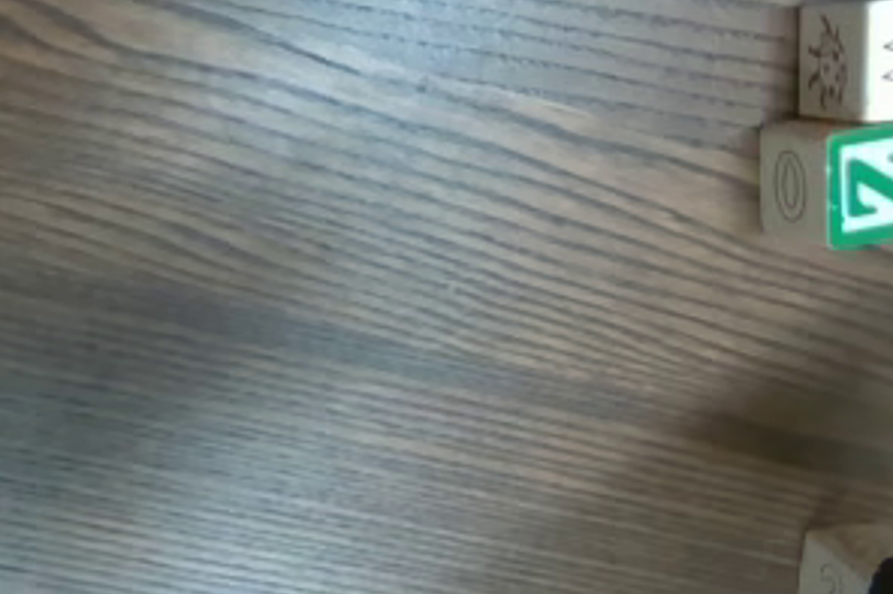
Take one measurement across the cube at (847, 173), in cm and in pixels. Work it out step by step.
Physical size ≈ 3.1 cm
Edge pixels: (847, 128), (847, 248)
Apparent size = 248 - 128 = 120 px
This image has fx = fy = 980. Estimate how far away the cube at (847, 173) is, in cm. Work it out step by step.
Distance = focal length × physical size / apparent size = 980 × 3.1 / 120 = 25.3 cm
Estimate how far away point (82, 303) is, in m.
0.254
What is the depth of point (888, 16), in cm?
24.1
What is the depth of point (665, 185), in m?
0.273
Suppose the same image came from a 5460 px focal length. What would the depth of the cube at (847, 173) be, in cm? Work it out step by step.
Distance = focal length × physical size / apparent size = 5460 × 3.1 / 120 = 141.1 cm
